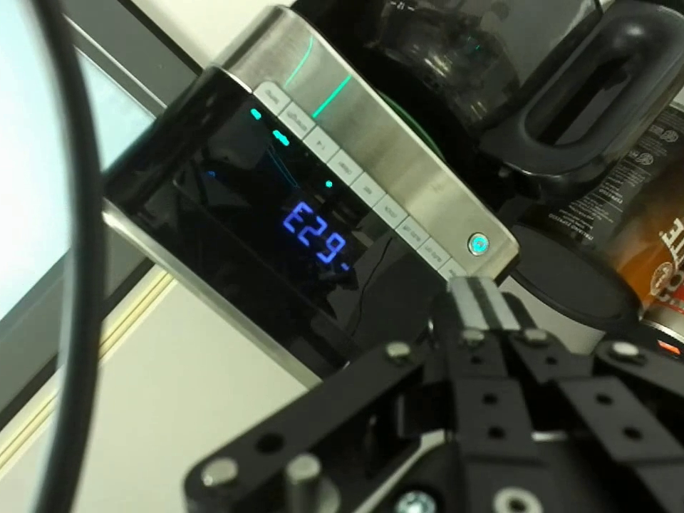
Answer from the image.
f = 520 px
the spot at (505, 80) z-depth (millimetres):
313
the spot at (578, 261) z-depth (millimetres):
423
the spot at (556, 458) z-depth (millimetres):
90
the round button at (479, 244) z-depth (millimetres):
283
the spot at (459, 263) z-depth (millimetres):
280
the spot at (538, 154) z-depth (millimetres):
284
